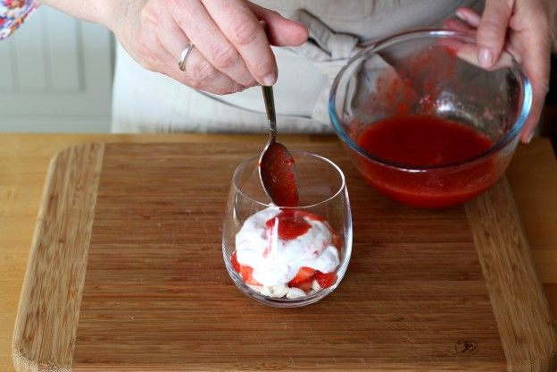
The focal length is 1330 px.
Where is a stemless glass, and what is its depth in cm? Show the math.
Location: (311, 203)
Edge pixels: (256, 300), (320, 156)
Size in pixels = √((320 - 256)² + (300 - 156)²) = 158 px
Real size ≈ 11.5 cm
Depth = focal length × real size / size in pixels = 1330 × 11.5 / 158 = 96.8 cm
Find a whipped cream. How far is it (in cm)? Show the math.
Location: (284, 251)
Edge pixels: (236, 246), (337, 252)
Size in pixels = √((337 - 236)² + (252 - 246)²) = 101 px
Real size ≈ 7.3 cm
Depth = focal length × real size / size in pixels = 1330 × 7.3 / 101 = 96.1 cm
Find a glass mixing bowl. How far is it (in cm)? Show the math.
Location: (421, 98)
Edge pixels: (328, 107), (523, 123)
Size in pixels = √((523 - 328)² + (123 - 107)²) = 196 px
Real size ≈ 16.3 cm
Depth = focal length × real size / size in pixels = 1330 × 16.3 / 196 = 110.6 cm
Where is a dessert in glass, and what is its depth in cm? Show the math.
Location: (288, 234)
Edge pixels: (263, 302), (317, 156)
Size in pixels = √((317 - 263)² + (302 - 156)²) = 156 px
Real size ≈ 11.2 cm
Depth = focal length × real size / size in pixels = 1330 × 11.2 / 156 = 95.5 cm
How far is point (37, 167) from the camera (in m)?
1.146
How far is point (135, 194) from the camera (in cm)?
108.6
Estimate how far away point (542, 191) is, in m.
1.129
